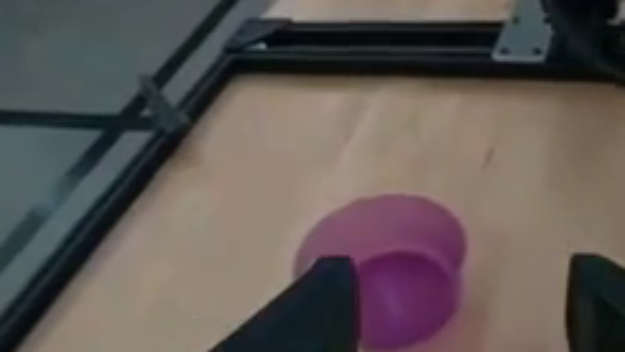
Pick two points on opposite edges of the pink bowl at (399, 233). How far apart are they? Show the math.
Actual size ≈ 10.9 cm
Opposite edges: (342, 210), (445, 320)
Size in pixels = √((445 - 342)² + (320 - 210)²) = 151 px
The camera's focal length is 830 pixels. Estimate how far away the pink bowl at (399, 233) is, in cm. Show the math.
Depth = focal length × actual size / size in pixels = 830 × 10.9 / 151 = 59.9 cm
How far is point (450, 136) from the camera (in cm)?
72.5
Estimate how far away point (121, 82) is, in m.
2.47
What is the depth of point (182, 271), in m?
0.65
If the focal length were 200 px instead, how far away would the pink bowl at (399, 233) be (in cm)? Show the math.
Depth = focal length × actual size / size in pixels = 200 × 10.9 / 151 = 14.4 cm
